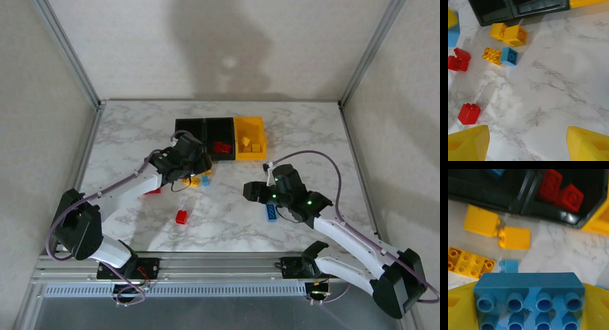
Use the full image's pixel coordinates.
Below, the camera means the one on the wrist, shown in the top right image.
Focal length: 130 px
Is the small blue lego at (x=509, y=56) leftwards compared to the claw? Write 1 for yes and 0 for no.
1
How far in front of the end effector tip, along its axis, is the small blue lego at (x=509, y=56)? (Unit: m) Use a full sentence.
Looking down the gripper's axis, the fingertips are behind the small blue lego at (x=509, y=56) by 0.205 m.
